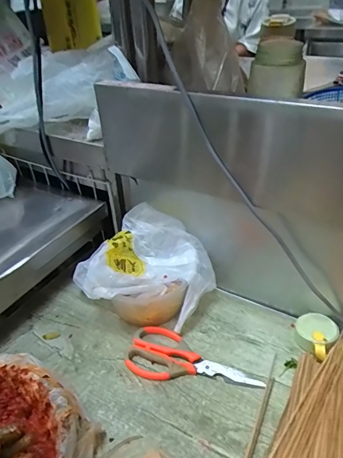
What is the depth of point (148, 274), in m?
0.547
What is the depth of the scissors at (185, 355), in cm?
54.2
